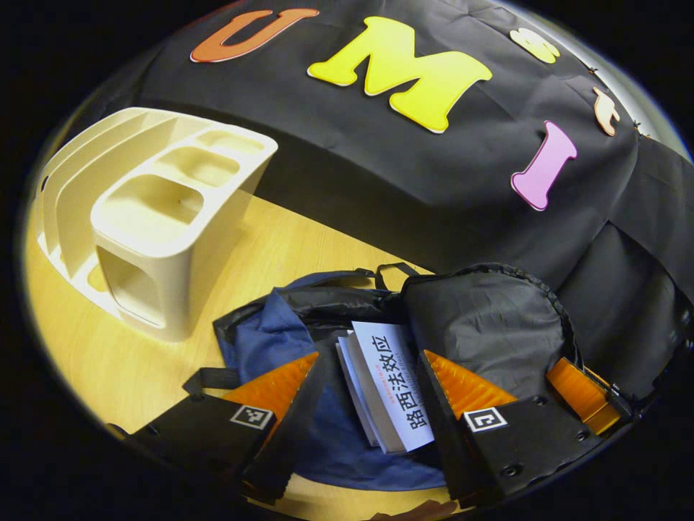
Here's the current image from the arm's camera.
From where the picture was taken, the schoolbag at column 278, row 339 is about 20.7 cm away.
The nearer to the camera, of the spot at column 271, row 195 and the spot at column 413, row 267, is the spot at column 271, row 195.
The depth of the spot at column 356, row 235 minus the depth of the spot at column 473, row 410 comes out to 46.6 cm.
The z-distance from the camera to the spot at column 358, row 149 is 41.1 cm.
